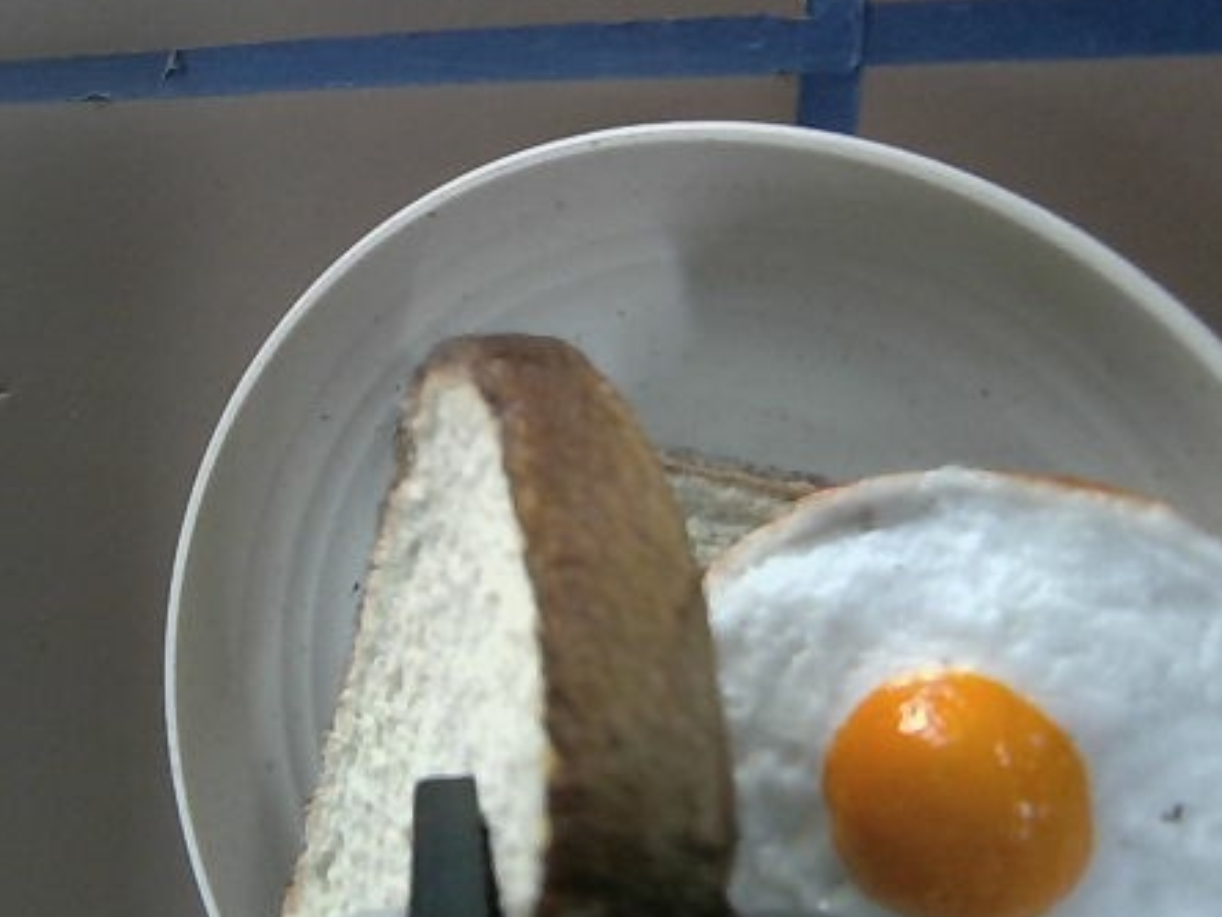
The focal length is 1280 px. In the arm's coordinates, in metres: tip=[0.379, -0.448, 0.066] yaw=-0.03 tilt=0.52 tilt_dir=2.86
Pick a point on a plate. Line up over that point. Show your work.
Plate: pixel (810, 301)
Where the gripper would land: (716, 731)
Offset right in the image ≈ 0.022 m
Offset up in the image ≈ 0.072 m
Image right, in the arm's axes = (cos(yaw), sin(yaw)) = (cos(-0.03), sin(-0.03)) = (1.000, -0.030)
Image up, in the arm's axes = (-sin(yaw), cos(yaw)) = (0.030, 1.000)
Move = offset right × image right + offset up × image up = 0.022 × (1.000, -0.030) + 0.072 × (0.030, 1.000) = (0.024, 0.071) m
Goal = tip + move = (0.379, -0.448) + (0.024, 0.071) = (0.403, -0.377) m
Distance to move = √(0.024² + 0.071²) = 0.075 m
Already lined up (within 0.02 m)? 0.075 ≥ 0.02, so no
